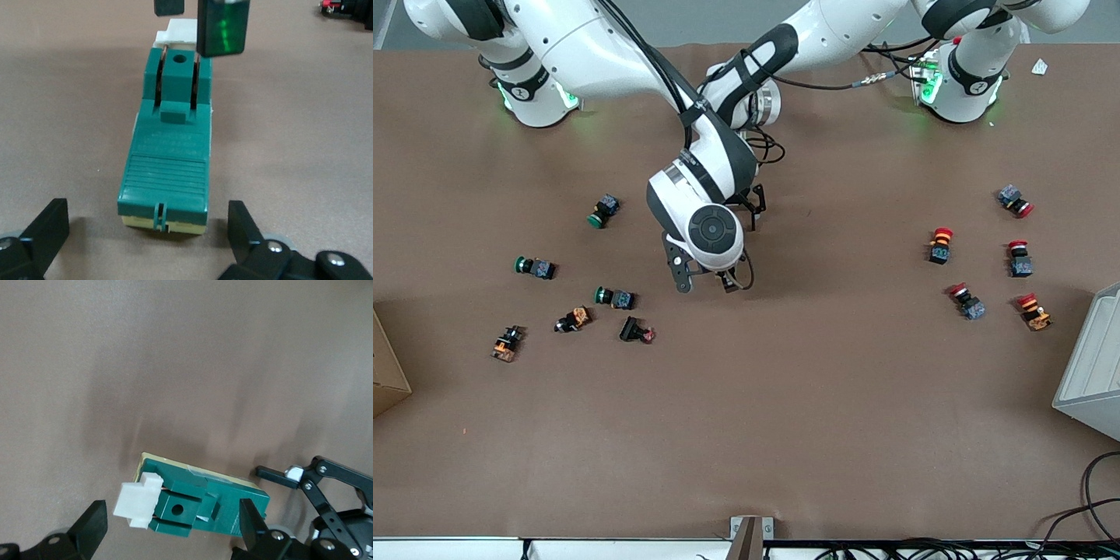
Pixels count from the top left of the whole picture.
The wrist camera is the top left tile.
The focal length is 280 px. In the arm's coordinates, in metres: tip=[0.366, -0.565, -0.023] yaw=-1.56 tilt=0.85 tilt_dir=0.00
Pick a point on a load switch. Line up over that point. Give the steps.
Load switch: at (167, 145)
Going straight down, the gripper lands at: (147, 216)
Gap right in the image ≈ 0.012 m
Gap up in the image ≈ 0.023 m
Image right, in the arm's axes = (cos(yaw), sin(yaw)) = (cos(-1.56), sin(-1.56)) = (0.011, -1.000)
Image up, in the arm's axes = (-sin(yaw), cos(yaw)) = (1.000, 0.011)
Move = gap right × image right + gap up × image up = 0.012 × (0.011, -1.000) + 0.023 × (1.000, 0.011) = (0.023, -0.012) m
Target = tip + move = (0.366, -0.565) + (0.023, -0.012) = (0.389, -0.577) m
Distance to move = √(0.023² + (-0.012)²) = 0.026 m
Lined up to begin with (within 0.02 m)? 0.026 ≥ 0.02, so no
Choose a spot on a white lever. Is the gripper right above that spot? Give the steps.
White lever: at (180, 33)
Going straight down, the gripper lands at: (147, 216)
Gap right in the image ≈ 0.023 m
Gap up in the image ≈ 0.105 m
Image right, in the arm's axes = (cos(yaw), sin(yaw)) = (cos(-1.56), sin(-1.56)) = (0.011, -1.000)
Image up, in the arm's axes = (-sin(yaw), cos(yaw)) = (1.000, 0.011)
Move = gap right × image right + gap up × image up = 0.023 × (0.011, -1.000) + 0.105 × (1.000, 0.011) = (0.105, -0.022) m
Target = tip + move = (0.366, -0.565) + (0.105, -0.022) = (0.471, -0.587) m
Distance to move = √(0.105² + (-0.022)²) = 0.107 m
Lined up (within 0.02 m)? 0.107 ≥ 0.02, so no
